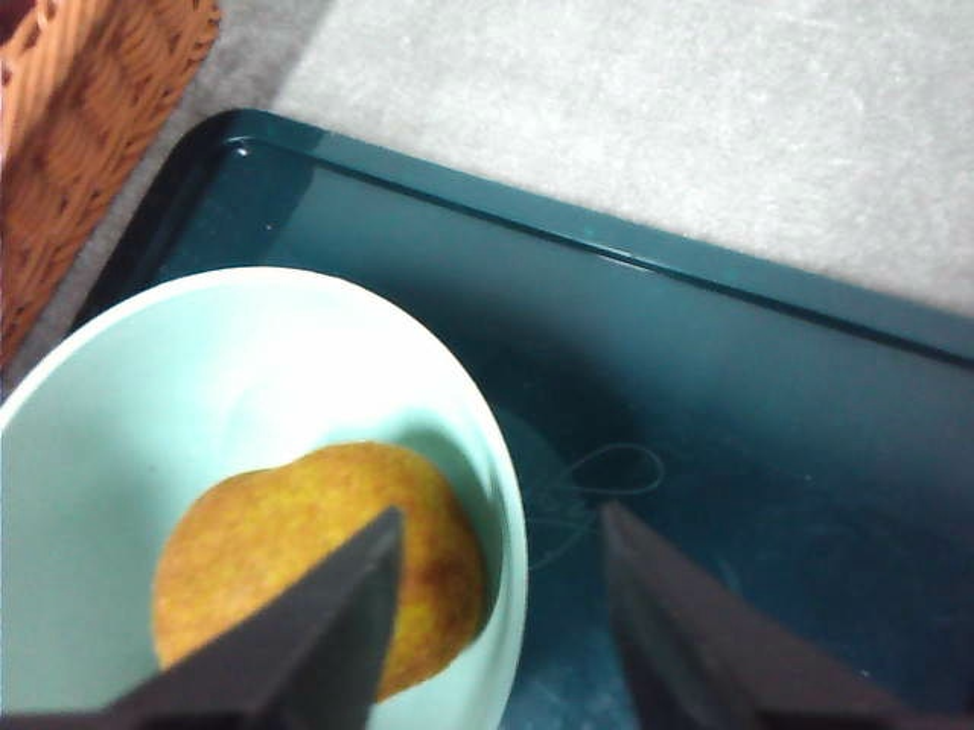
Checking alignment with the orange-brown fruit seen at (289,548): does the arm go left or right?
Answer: Left for the orange-brown fruit seen at (289,548).
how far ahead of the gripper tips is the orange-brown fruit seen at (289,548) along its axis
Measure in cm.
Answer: 0.6 centimetres or so.
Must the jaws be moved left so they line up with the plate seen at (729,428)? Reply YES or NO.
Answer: NO
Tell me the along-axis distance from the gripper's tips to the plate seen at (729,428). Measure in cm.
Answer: 4.9 centimetres along the approach axis.
